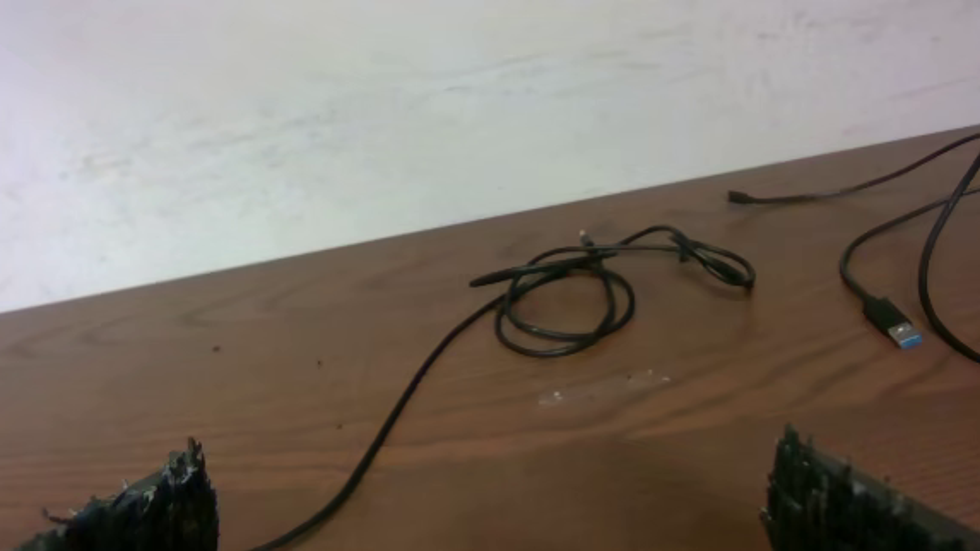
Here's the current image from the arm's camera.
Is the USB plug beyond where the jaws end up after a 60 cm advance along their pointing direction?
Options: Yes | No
No
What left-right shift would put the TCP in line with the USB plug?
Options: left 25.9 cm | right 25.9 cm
right 25.9 cm
